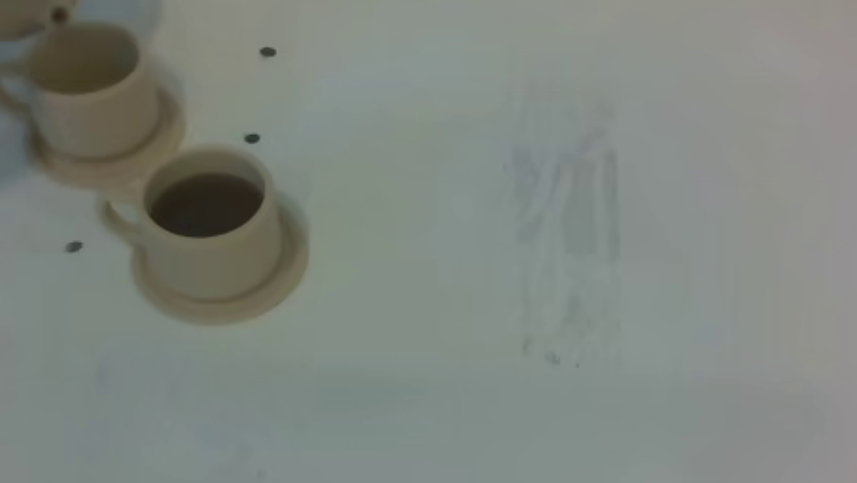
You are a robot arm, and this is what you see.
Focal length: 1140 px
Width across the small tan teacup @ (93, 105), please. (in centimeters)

around 6.3 cm

